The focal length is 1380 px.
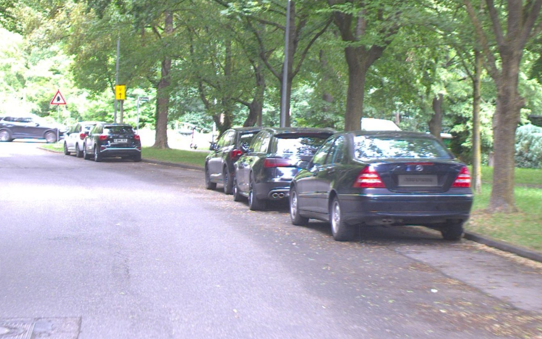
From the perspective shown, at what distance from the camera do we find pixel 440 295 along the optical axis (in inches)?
487

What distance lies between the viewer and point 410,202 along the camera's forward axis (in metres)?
16.9

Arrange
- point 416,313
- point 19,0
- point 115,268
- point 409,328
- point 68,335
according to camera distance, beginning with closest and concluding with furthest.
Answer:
1. point 68,335
2. point 409,328
3. point 416,313
4. point 115,268
5. point 19,0

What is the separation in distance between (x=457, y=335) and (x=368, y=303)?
176 centimetres

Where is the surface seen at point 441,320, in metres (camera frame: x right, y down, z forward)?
(1.35, 1.18, 10.95)

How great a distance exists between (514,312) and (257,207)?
14005mm

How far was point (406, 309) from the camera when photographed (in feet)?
37.5

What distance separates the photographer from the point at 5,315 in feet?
35.8

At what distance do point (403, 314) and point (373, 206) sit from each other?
19.7ft

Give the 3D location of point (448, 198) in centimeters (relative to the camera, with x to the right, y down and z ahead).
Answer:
(217, 35, 1697)

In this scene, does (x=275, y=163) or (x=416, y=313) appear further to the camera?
(x=275, y=163)

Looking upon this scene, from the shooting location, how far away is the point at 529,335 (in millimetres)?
10069

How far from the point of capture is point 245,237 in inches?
734

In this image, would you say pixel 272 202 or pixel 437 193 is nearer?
pixel 437 193

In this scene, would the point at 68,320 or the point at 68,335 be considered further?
the point at 68,320

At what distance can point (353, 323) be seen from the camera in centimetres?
1064

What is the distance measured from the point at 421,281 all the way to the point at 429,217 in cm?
333

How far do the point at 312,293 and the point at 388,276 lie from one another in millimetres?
1696

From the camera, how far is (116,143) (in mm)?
53982

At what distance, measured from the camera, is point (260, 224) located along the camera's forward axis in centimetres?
2095

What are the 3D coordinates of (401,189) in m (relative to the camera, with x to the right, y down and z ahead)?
(1.59, 0.24, 16.92)

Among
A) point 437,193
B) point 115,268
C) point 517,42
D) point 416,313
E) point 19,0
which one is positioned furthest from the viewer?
point 19,0

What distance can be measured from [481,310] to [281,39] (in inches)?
1525
